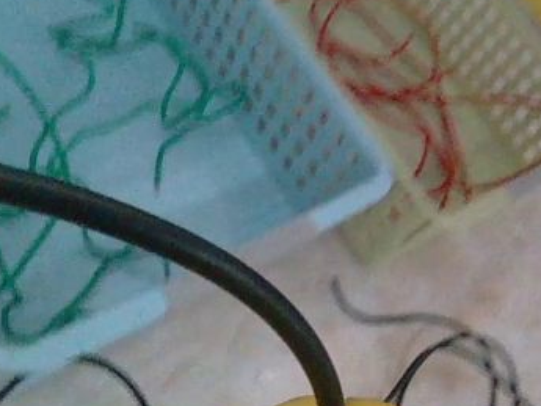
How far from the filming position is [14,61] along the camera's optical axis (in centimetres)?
36.8

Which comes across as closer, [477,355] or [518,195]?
[518,195]

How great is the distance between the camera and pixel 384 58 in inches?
19.03

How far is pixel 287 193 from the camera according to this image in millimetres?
388

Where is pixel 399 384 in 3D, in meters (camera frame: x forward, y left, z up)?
(0.342, -0.073, -0.103)

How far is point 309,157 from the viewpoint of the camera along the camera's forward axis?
0.362 meters

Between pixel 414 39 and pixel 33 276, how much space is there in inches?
14.45

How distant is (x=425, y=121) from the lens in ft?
1.551

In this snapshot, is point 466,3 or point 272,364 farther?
point 466,3

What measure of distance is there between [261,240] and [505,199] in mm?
161

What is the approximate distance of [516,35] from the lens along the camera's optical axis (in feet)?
1.501

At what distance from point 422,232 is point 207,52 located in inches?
7.13

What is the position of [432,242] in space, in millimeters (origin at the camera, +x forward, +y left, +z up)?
(420, -112, -27)

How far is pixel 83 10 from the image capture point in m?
0.407

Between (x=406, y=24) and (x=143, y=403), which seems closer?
(x=143, y=403)

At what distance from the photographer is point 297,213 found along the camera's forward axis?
38.7 centimetres

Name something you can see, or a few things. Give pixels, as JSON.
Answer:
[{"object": "black cable", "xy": [207, 262]}]

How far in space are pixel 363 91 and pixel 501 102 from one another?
118mm
